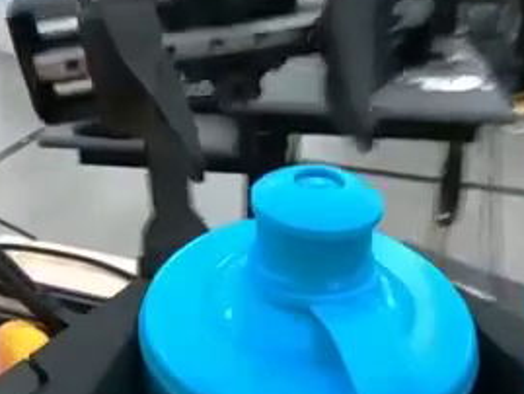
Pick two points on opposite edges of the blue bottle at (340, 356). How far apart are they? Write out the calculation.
Real span ~ 4.3 cm
Endpoints: (145, 356), (476, 356)
Span in pixels = 476 - 145 = 331 px
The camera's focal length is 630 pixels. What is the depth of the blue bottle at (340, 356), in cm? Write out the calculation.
Depth = focal length * real span / span in pixels = 630 * 4.3 / 331 = 8.2 cm
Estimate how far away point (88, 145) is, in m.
1.097
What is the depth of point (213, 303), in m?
0.087
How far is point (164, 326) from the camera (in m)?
0.085
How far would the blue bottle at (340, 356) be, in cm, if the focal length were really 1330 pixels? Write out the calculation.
Depth = focal length * real span / span in pixels = 1330 * 4.3 / 331 = 17.3 cm
